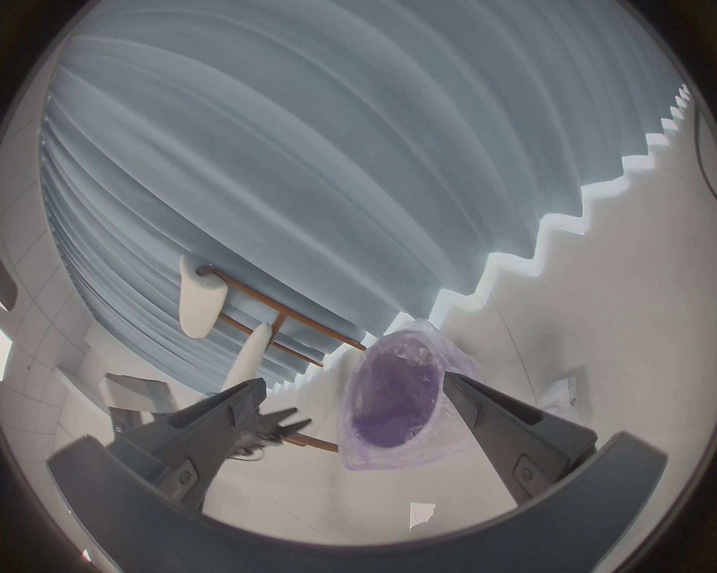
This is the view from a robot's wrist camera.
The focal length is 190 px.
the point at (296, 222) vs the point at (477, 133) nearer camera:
the point at (477, 133)
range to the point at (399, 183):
14.4 inches
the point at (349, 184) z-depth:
14.8 inches
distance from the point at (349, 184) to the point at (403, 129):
6.8 inches
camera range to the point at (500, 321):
17.3 inches
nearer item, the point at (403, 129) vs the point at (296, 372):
the point at (403, 129)
